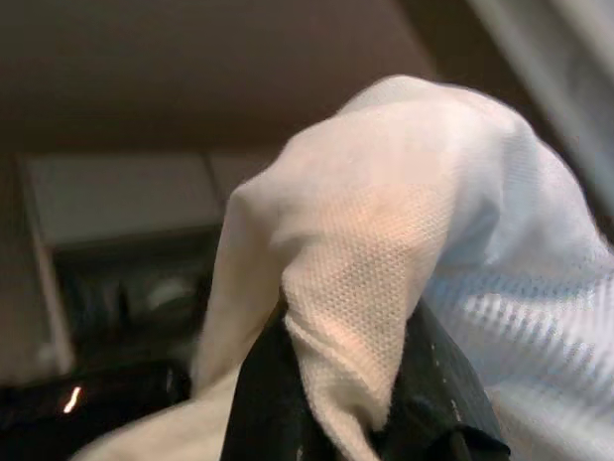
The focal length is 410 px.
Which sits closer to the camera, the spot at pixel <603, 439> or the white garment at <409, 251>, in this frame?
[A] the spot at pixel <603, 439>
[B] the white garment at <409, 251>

[B]

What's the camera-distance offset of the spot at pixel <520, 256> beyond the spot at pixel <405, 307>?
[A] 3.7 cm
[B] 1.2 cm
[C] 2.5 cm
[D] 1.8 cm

[A]

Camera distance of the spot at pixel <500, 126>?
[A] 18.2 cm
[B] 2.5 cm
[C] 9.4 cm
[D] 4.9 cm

[C]

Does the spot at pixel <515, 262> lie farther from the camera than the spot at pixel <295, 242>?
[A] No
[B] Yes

[B]

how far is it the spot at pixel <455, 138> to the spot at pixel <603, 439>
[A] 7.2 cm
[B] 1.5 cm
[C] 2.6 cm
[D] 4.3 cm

[A]

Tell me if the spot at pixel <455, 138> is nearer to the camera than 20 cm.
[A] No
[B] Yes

[B]

